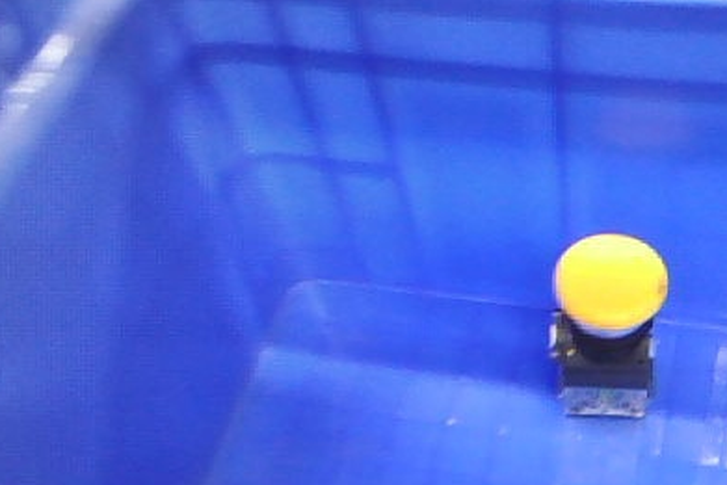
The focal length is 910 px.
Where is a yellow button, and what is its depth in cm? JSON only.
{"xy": [612, 279], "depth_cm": 29.7}
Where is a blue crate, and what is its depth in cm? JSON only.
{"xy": [218, 303], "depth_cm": 34.8}
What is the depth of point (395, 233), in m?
0.362
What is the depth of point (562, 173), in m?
0.313
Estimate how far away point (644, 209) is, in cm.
31.9
